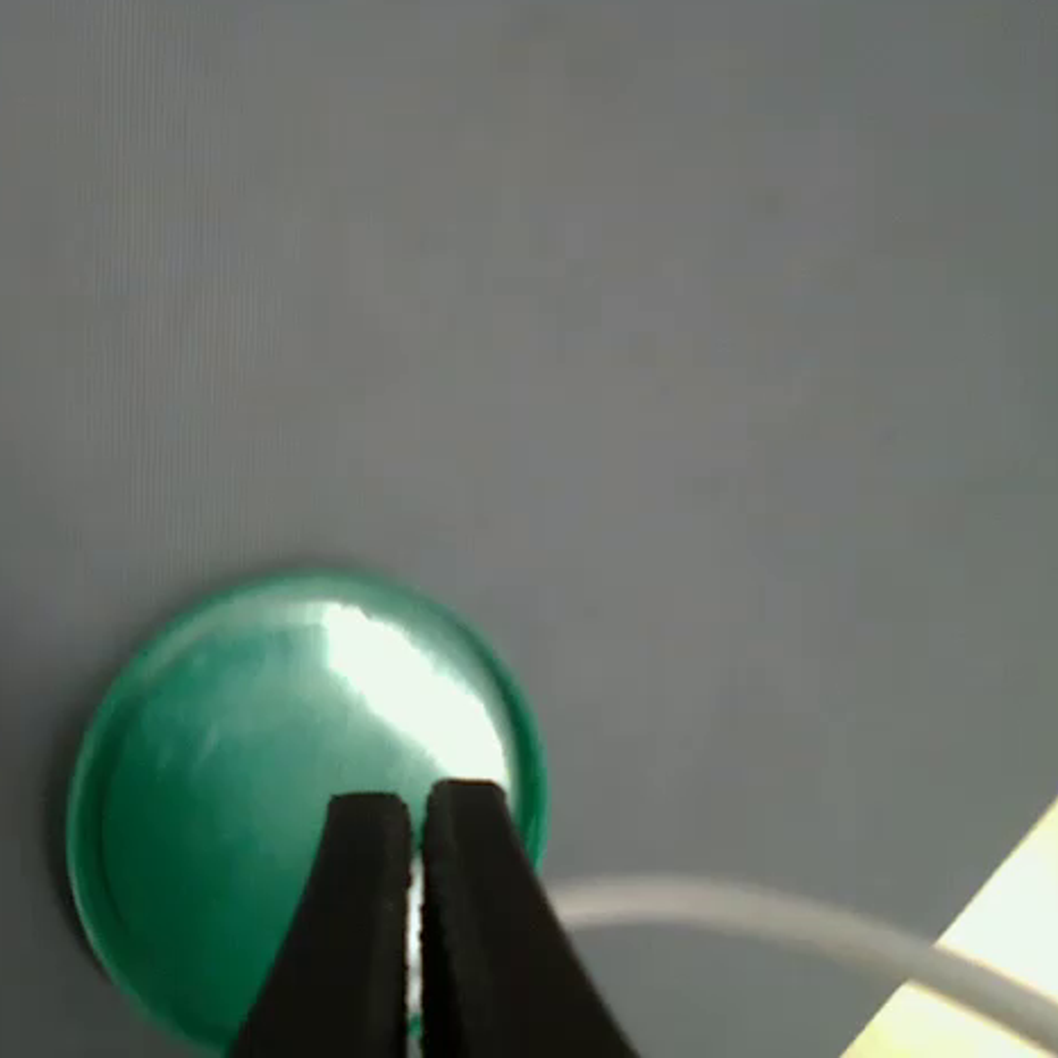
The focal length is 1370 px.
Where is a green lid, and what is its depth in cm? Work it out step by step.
Position in the image: (305, 689)
Endpoints: (78, 904), (493, 657)
Size in the image = √((493 − 78)² + (904 − 657)²) = 483 px
Actual size ≈ 8.5 cm
Distance = focal length × actual size / size in the image = 1370 × 8.5 / 483 = 24.1 cm
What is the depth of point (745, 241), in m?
0.26
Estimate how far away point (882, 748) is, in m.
0.27
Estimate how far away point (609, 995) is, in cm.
26.5
